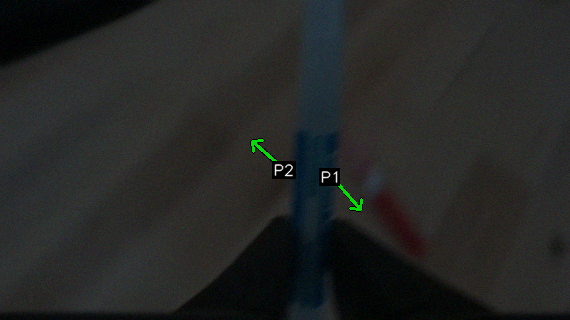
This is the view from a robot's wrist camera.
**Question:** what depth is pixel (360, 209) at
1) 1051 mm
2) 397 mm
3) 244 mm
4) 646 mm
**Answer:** 3

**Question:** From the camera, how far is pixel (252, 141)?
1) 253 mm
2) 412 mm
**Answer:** 1

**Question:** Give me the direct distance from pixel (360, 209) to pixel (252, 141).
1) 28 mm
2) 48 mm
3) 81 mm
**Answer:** 3

